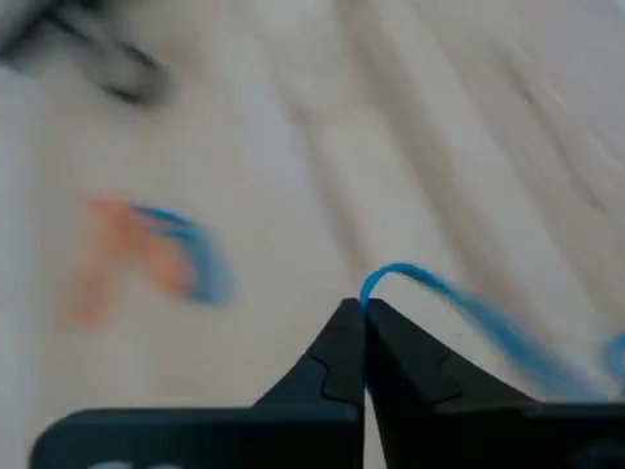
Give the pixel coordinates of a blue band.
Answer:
(453, 295)

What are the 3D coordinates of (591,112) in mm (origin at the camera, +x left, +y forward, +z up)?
(-144, 214, 63)

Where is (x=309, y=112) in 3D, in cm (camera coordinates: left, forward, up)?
(0.2, 25.3, 7.3)

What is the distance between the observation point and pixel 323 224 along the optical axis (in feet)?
0.742

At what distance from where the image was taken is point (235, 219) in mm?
239

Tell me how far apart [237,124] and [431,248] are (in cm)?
14.0

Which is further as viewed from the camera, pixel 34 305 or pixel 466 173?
pixel 34 305

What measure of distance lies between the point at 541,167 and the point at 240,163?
16.4cm

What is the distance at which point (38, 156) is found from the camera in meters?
0.290

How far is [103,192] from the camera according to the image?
0.875 ft

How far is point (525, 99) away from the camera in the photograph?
225 mm

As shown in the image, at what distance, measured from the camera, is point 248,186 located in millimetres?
245

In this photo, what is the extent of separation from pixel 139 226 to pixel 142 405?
101mm

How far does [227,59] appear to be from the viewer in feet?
0.927

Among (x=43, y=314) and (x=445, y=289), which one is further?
(x=43, y=314)

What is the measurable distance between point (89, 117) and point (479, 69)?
0.255 metres

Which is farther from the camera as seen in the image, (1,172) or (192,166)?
(1,172)

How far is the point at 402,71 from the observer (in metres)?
0.248
